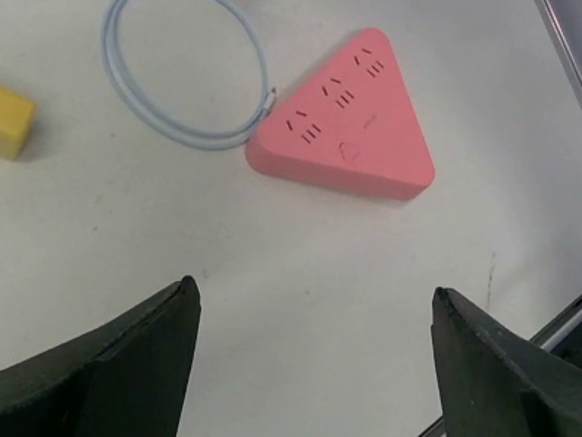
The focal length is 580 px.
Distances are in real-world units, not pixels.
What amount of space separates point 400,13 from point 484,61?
10.2cm

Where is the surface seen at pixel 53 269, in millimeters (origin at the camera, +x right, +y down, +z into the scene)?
(-134, 29, 337)

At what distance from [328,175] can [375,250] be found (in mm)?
77

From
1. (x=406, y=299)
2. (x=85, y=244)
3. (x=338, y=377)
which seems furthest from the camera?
(x=406, y=299)

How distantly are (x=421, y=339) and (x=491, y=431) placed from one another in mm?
365

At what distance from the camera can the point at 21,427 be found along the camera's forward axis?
0.232ft

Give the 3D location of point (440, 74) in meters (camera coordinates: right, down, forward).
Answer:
(0.135, -0.130, 0.513)

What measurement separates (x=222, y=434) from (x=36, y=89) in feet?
0.779

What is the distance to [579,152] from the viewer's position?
58.8 cm

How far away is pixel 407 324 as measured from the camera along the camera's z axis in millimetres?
441

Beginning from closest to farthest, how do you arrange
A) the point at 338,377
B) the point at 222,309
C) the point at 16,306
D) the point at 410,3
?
the point at 16,306 → the point at 222,309 → the point at 338,377 → the point at 410,3

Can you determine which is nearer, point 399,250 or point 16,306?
point 16,306

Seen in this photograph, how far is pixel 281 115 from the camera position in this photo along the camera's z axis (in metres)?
0.392

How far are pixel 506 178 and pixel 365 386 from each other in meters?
0.245

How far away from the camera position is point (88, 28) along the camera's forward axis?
0.376m

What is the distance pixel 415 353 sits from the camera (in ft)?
1.438

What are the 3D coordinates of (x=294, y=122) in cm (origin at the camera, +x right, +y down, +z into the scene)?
(0.3, -6.5, 39.3)

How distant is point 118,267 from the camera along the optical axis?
13.91 inches

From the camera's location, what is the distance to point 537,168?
55.0cm

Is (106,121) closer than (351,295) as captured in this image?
Yes

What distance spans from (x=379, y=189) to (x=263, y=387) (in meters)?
0.161

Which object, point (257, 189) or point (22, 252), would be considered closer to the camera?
point (22, 252)

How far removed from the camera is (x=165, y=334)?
12.4 cm
